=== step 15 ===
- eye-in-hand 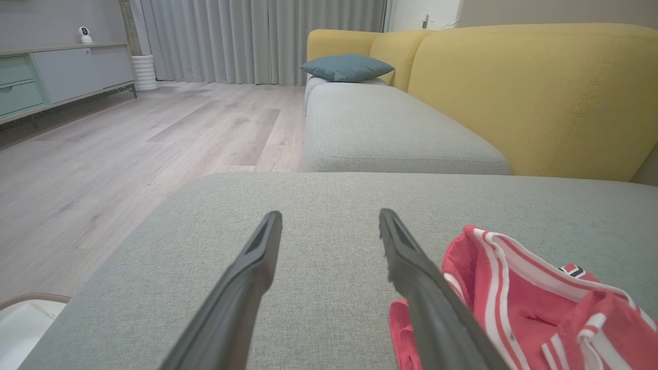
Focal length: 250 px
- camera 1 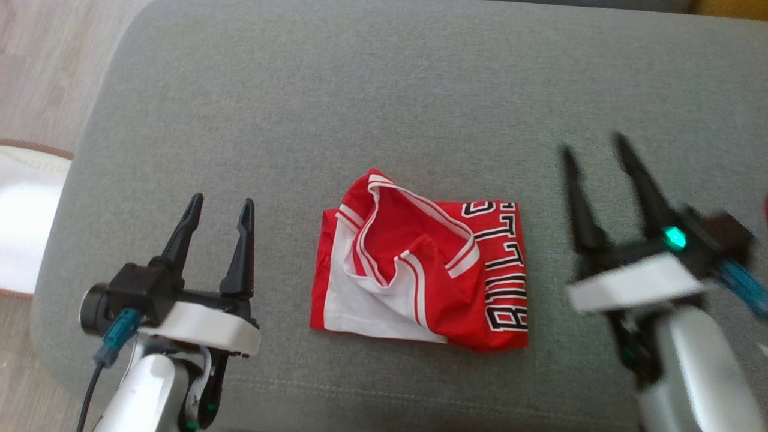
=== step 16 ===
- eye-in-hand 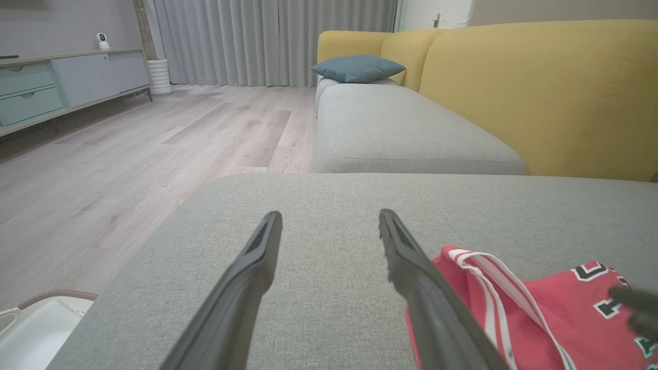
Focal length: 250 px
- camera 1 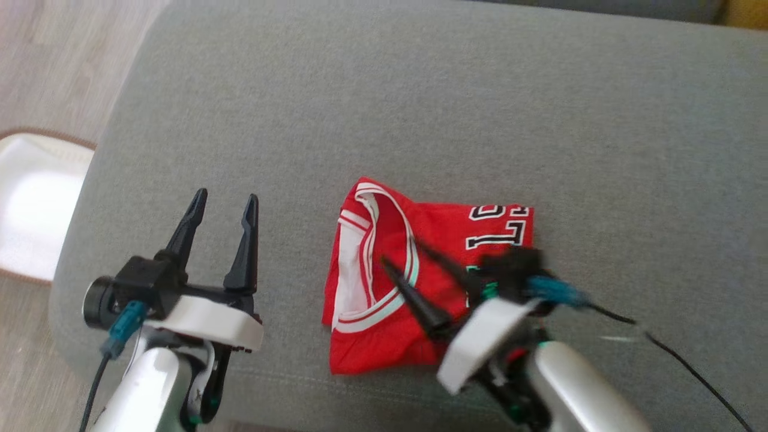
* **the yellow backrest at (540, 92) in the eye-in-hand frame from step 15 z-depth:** 63 cm.
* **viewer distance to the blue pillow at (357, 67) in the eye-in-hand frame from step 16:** 158 cm.
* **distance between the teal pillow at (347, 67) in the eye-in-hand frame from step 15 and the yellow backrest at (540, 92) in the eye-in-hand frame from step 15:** 118 cm.
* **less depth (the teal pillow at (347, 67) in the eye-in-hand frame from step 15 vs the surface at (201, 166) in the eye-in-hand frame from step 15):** The surface at (201, 166) in the eye-in-hand frame from step 15.
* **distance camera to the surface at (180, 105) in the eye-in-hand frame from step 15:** 225 cm.
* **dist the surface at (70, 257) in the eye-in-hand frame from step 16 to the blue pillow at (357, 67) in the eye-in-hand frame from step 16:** 163 cm.
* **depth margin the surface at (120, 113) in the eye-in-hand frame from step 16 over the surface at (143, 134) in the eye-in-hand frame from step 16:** 44 cm.
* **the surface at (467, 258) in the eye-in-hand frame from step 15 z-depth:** 19 cm.
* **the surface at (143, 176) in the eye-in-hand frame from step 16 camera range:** 119 cm.
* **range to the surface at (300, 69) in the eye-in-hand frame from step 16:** 344 cm.
